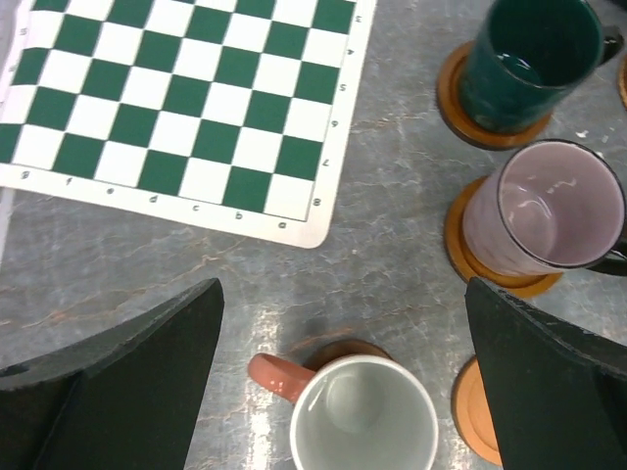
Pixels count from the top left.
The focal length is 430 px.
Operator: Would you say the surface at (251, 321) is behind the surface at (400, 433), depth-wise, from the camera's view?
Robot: yes
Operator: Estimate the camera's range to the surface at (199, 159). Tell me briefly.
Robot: Close to 14.9 inches.
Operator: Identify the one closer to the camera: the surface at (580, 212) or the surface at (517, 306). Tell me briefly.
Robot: That would be the surface at (517, 306).
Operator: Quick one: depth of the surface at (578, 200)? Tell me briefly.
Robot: Maybe 11.8 inches.
